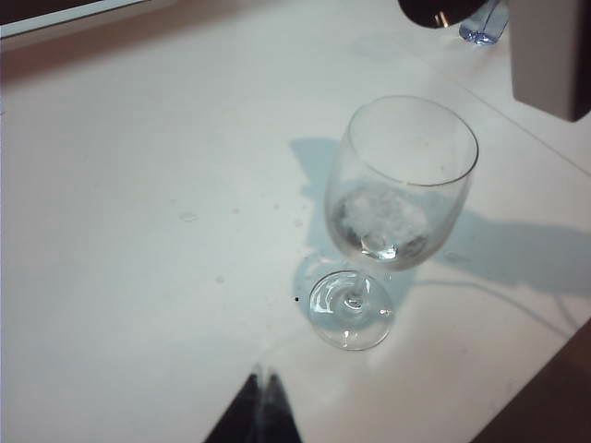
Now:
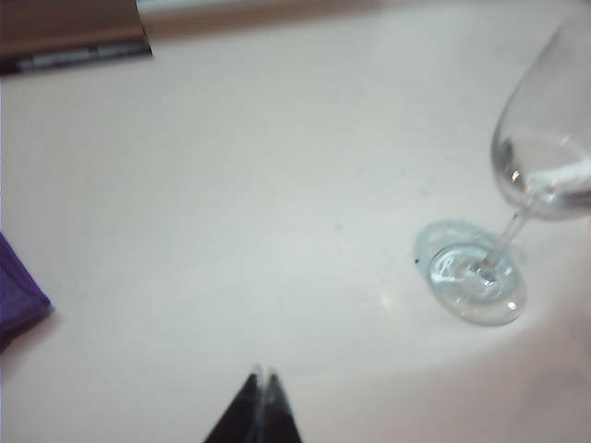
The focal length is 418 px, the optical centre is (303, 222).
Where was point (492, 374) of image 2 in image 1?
[372, 396]
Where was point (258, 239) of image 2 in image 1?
[137, 313]
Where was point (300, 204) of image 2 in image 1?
[177, 263]
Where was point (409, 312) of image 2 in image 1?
[294, 354]
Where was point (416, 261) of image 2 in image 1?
[296, 299]
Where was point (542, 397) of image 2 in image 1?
[415, 406]
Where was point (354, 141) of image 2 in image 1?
[224, 181]
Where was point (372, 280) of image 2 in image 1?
[257, 329]
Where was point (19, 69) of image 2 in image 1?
out of view
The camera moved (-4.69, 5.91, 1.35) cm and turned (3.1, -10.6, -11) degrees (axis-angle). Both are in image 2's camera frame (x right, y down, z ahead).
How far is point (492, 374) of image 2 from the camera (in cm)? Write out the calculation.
Same point in image 1: (372, 396)
Lens distortion: small
With the camera's turn undone = (372, 396) rotated by (-3.1, 10.6, 11) degrees = (417, 450)
Parallax in y = 450 - 374 = 76 px
Pixels from centre = 450 - 222 = 228 px
Depth = (focal length * move down - pixels from centre * move ahead) / parallax = (418 * 5.91 - 228 * 1.35) / 76 = (2470.38 - 307.8) / 76 = 2162.58 / 76 = 28.5 cm
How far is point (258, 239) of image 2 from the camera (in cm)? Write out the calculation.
Same point in image 1: (137, 313)
Lens distortion: small
With the camera's turn undone = (137, 313) rotated by (-3.1, 10.6, 11) degrees = (204, 306)
Parallax in y = 306 - 239 = 67 px
Pixels from centre = 306 - 222 = 84 px
Depth = (focal length * move down - pixels from centre * move ahead) / parallax = (418 * 5.91 - 84 * 1.35) / 67 = (2470.38 - 113.4) / 67 = 2356.98 / 67 = 35.2 cm
